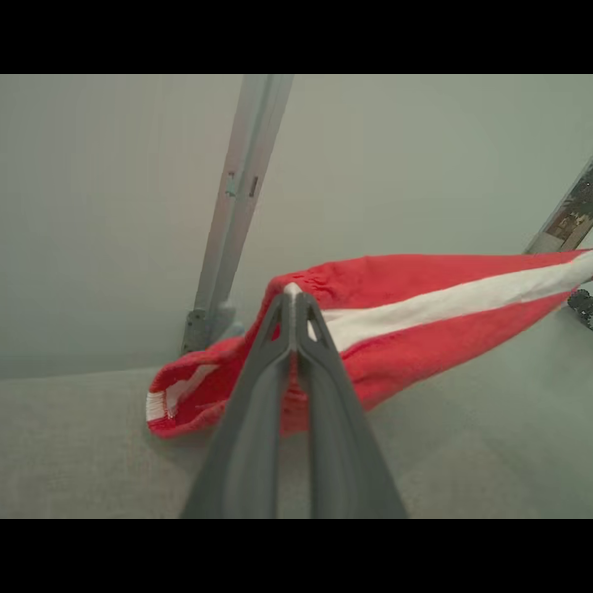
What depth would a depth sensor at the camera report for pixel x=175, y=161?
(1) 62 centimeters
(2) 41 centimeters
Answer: (2) 41 centimeters
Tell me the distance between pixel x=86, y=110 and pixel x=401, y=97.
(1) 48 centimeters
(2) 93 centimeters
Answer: (1) 48 centimeters
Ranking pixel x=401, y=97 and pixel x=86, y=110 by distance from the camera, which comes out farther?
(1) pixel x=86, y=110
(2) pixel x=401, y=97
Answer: (2) pixel x=401, y=97
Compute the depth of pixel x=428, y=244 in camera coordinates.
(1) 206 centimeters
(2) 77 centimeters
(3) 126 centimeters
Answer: (2) 77 centimeters
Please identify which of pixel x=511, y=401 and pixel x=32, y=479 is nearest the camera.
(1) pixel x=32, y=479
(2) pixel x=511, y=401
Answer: (1) pixel x=32, y=479
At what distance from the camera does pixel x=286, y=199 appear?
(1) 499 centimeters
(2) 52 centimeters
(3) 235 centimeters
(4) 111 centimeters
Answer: (2) 52 centimeters
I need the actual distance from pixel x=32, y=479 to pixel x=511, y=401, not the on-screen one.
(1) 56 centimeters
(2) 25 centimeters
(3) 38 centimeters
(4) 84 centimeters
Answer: (1) 56 centimeters
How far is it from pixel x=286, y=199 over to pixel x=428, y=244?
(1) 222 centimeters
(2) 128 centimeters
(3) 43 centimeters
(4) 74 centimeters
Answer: (3) 43 centimeters
